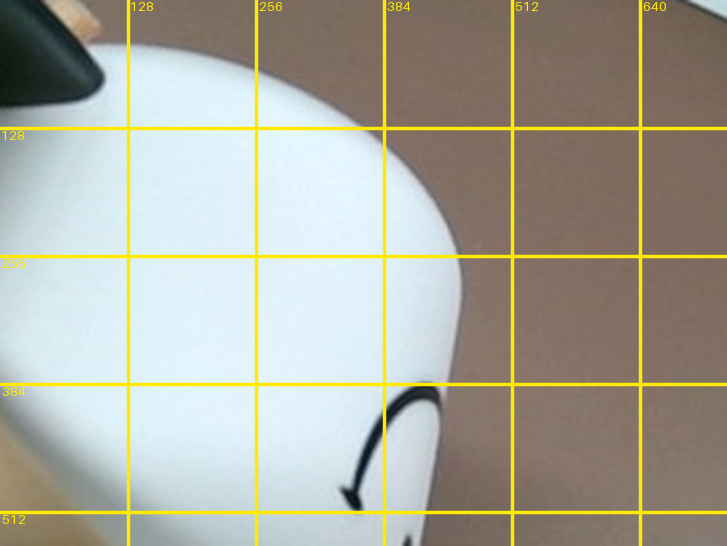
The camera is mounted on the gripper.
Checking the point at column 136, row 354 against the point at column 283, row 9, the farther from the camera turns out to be the point at column 283, row 9.
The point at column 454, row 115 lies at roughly 45.8 cm from the camera.
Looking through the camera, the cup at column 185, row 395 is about 12.5 cm away.
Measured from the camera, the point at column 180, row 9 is 44.9 cm away.
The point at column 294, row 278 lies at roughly 13.7 cm from the camera.
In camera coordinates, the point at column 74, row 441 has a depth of 11.9 cm.
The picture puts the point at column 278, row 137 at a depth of 14.5 cm.
